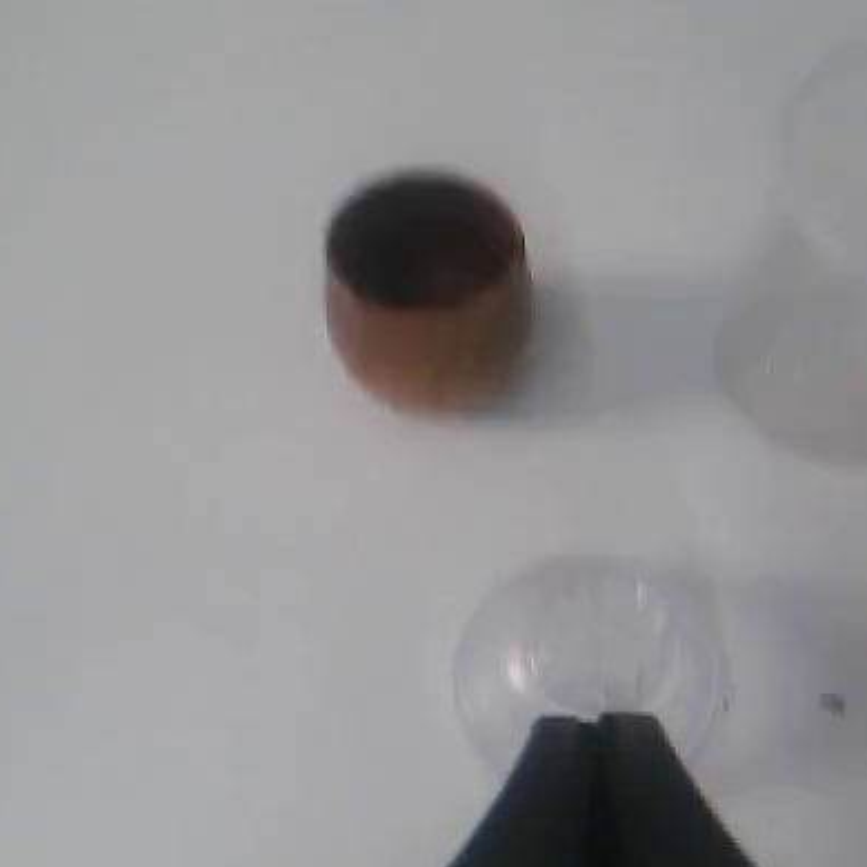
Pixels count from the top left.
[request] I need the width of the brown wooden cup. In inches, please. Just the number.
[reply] 2.6
